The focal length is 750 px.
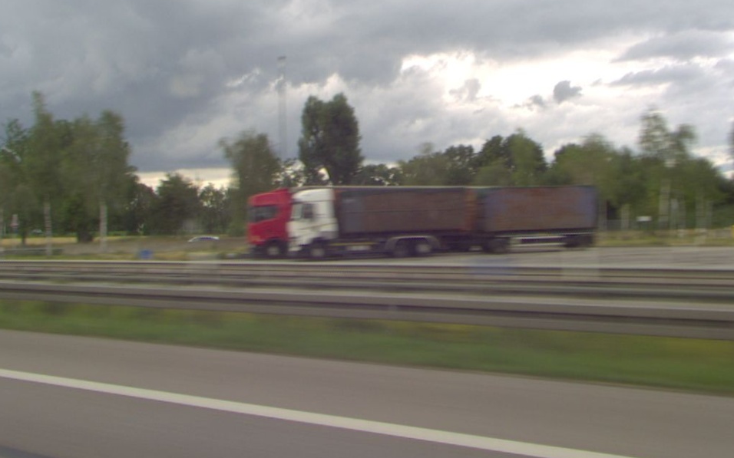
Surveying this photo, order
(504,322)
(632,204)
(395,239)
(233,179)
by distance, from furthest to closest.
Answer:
(632,204)
(233,179)
(395,239)
(504,322)

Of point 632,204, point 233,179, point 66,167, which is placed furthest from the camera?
point 632,204

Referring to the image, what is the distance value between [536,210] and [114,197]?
28.3 m

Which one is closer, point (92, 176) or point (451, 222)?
point (451, 222)

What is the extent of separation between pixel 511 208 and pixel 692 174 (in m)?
22.1

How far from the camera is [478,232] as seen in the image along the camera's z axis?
4487 centimetres

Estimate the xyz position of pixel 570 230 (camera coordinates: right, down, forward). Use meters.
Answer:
(12.04, 0.09, 44.58)

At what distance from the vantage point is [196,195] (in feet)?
259

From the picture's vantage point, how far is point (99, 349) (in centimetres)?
1053

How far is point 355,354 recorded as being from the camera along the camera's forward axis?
383 inches

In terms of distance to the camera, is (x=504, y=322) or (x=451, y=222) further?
(x=451, y=222)

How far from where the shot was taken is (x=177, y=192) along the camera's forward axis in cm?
7781

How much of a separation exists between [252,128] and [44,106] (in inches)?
576

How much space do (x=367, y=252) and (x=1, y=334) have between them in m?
29.7

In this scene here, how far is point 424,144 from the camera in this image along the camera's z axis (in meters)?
63.5

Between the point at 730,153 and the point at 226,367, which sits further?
the point at 730,153

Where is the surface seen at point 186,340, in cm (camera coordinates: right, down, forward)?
(-270, 161, 1130)

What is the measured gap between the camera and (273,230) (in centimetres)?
4439

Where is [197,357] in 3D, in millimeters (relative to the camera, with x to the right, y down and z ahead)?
(-2216, 1617, 9872)

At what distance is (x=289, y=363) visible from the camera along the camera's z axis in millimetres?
9384

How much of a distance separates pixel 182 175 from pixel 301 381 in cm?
7217

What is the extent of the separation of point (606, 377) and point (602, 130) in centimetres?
5145

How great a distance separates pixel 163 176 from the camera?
7892 centimetres
